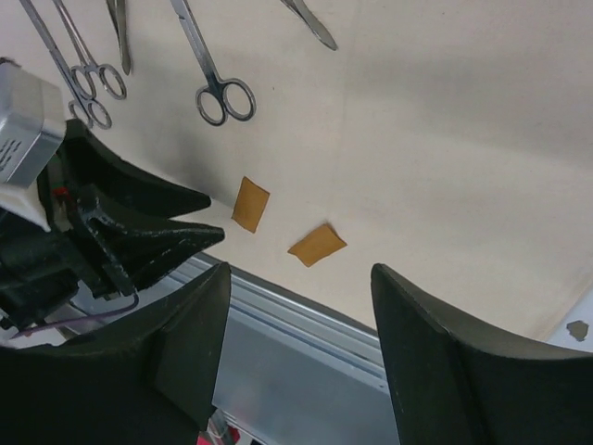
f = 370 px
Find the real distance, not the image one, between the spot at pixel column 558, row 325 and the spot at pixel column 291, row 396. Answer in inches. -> 15.7 in
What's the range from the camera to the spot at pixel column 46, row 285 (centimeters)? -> 25.5 cm
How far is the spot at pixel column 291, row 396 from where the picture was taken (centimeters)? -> 53.3 cm
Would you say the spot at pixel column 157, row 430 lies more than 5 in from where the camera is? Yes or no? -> No
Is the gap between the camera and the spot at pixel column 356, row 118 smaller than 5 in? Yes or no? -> No
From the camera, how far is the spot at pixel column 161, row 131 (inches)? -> 12.0 in
